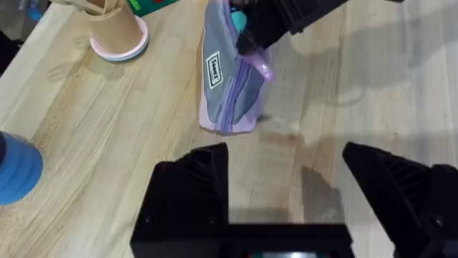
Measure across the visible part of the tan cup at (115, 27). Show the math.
True span ≈ 5.8 cm
Edge pixels: (93, 36), (136, 20)
Span in pixels = √((136 - 93)² + (36 - 20)²) = 46 px
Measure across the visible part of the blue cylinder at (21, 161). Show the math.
True span ≈ 6.5 cm
Edge pixels: (21, 140), (21, 198)
Span in pixels = 198 - 140 = 58 px
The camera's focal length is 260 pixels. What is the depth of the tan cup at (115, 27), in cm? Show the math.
Distance = focal length · true span / span in pixels = 260 · 5.8 / 46 = 32.8 cm
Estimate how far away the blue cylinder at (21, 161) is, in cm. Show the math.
Distance = focal length · true span / span in pixels = 260 · 6.5 / 58 = 29.1 cm
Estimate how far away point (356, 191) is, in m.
0.300
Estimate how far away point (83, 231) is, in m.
0.281
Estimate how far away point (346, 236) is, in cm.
12.0
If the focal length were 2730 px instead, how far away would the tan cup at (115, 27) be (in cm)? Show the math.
Distance = focal length · true span / span in pixels = 2730 · 5.8 / 46 = 344.2 cm
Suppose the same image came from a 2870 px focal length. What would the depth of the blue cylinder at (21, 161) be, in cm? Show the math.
Distance = focal length · true span / span in pixels = 2870 · 6.5 / 58 = 321.6 cm
